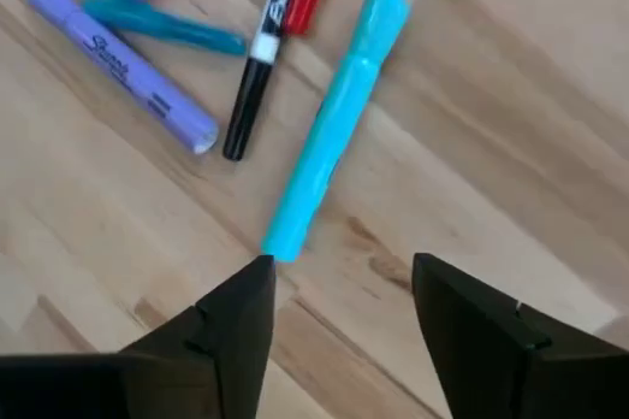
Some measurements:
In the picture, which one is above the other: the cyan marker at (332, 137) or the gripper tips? the cyan marker at (332, 137)
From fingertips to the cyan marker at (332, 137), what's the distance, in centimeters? 7.1 cm
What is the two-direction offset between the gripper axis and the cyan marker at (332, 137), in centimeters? 0.2 cm left, then 2.4 cm up
